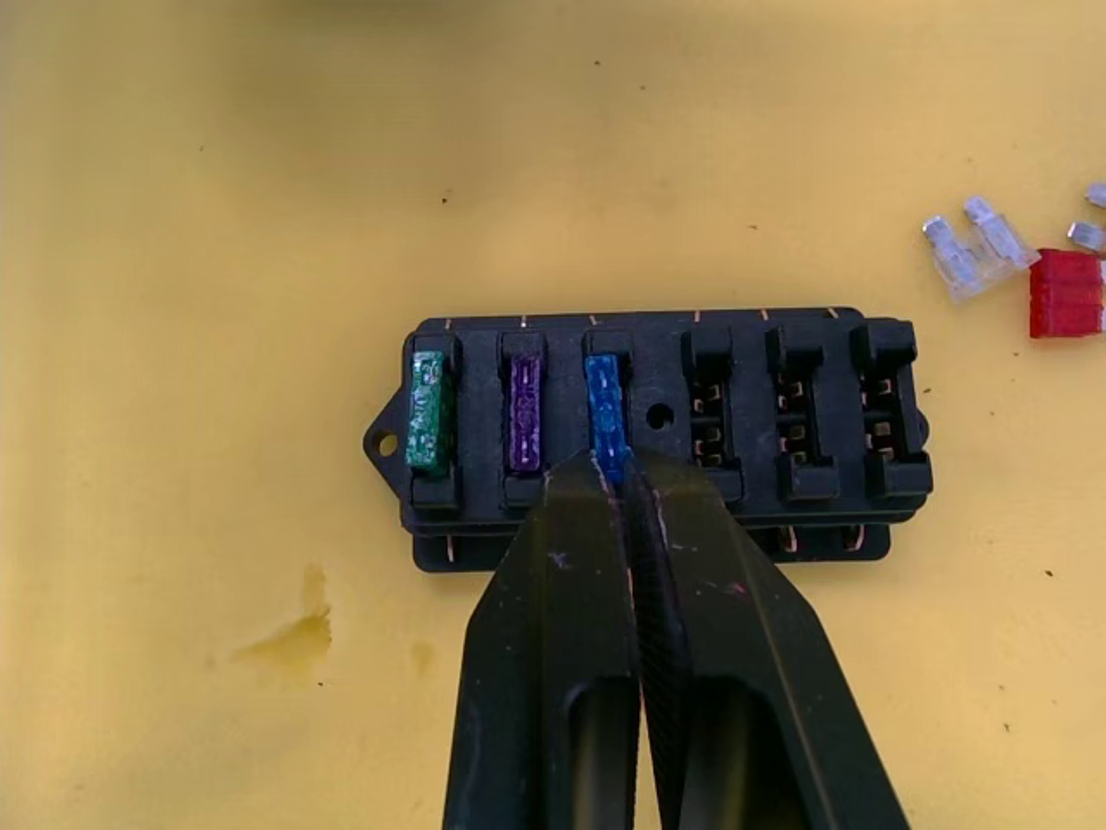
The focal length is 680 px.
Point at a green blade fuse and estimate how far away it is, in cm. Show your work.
Pixel: (429, 410)
Opposite edges: (429, 351), (429, 476)
Size in the image = 476 − 351 = 125 px
True size ≈ 2.4 cm
Distance from the camera = focal length × true size ÷ size in the image = 680 × 2.4 ÷ 125 = 13.1 cm
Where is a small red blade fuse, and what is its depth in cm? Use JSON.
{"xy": [1063, 294], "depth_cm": 15.2}
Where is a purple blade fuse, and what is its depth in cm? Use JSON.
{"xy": [524, 410], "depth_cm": 13.3}
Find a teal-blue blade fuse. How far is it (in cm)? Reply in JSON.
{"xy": [603, 403], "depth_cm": 12.2}
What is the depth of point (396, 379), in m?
0.152
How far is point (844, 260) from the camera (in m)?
0.156
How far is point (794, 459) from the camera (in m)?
0.133
